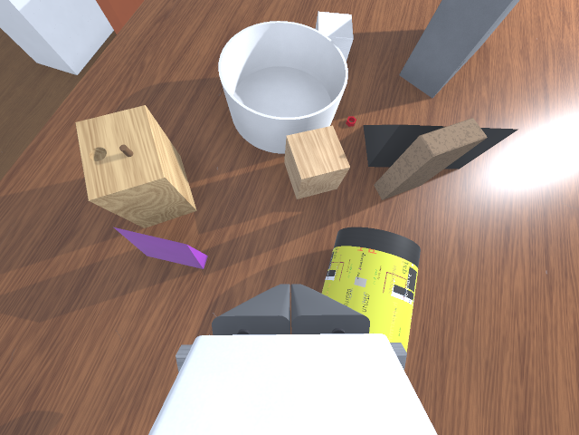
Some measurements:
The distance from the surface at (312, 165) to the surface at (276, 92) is 120 millimetres.
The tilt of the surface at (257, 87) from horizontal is 0°.
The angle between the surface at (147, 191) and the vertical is 0°.
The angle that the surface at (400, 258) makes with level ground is 12°.
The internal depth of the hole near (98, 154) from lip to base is 7 millimetres.
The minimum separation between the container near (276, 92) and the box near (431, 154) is 72 millimetres.
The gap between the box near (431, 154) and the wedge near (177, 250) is 176 millimetres.
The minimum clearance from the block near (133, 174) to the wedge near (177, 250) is 16 millimetres.
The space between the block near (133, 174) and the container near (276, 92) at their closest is 62 millimetres.
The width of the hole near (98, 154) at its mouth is 11 millimetres.
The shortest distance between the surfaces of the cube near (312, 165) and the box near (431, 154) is 39 millimetres.
